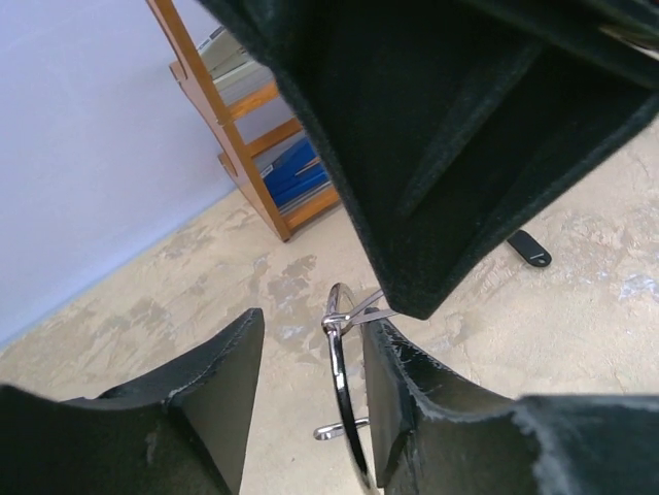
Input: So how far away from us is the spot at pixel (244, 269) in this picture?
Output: 43.5 cm
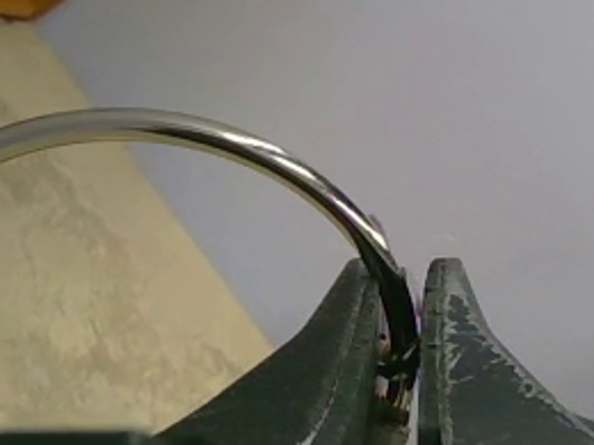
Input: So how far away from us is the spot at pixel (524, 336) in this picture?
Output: 78.2 cm
